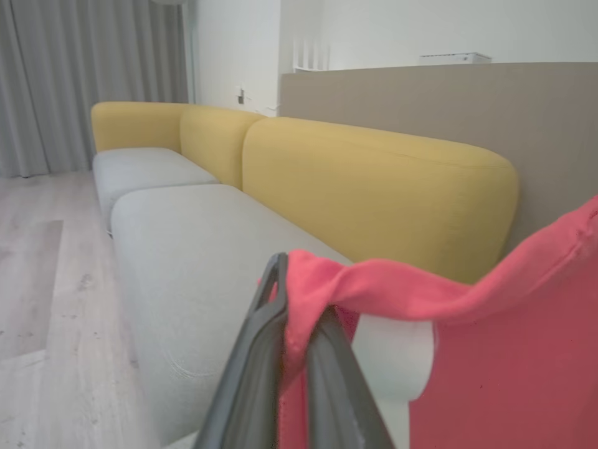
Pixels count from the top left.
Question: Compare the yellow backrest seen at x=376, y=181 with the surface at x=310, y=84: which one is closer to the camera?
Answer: It's the yellow backrest seen at x=376, y=181.

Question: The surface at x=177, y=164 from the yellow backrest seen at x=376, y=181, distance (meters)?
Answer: Somewhere around 1.444 meters.

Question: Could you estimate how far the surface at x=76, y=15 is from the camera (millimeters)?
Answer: It's about 2591 millimeters away.

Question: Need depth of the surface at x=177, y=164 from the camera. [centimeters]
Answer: 188.3 centimeters.

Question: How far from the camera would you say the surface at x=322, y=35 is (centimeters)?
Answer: Its depth is about 176.1 centimeters.

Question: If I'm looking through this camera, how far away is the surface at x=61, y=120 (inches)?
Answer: Estimated at 108.9 inches.

